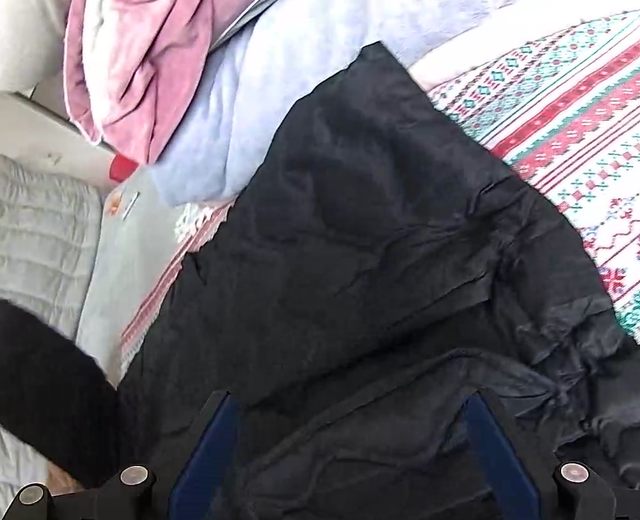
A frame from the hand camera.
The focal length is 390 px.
pixel (40, 301) depth (meters)	1.087
est. distance pixel (15, 240) to pixel (546, 514) (meters)	1.660
pixel (121, 215) observed depth (meters)	1.136
straight-line distance pixel (91, 182) to pixel (148, 307) (meters)	1.605
pixel (224, 417) z distance from camera (meters)	0.104
depth of pixel (546, 514) (meters)	0.056
est. distance pixel (40, 301) to pixel (121, 215) (meters)	0.422
